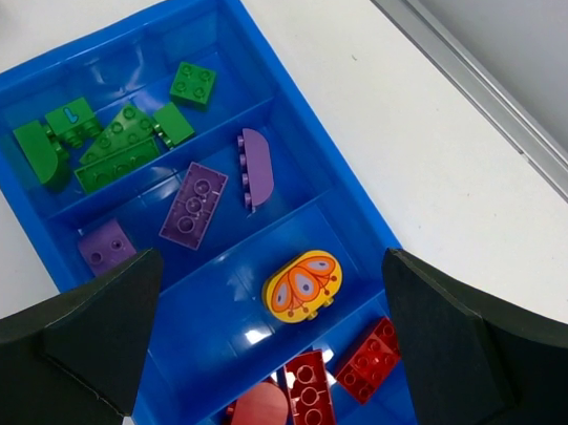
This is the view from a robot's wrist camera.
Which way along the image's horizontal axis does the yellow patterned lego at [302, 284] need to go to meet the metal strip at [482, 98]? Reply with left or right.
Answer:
Right
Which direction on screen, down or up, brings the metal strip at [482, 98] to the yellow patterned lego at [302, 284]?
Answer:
Down
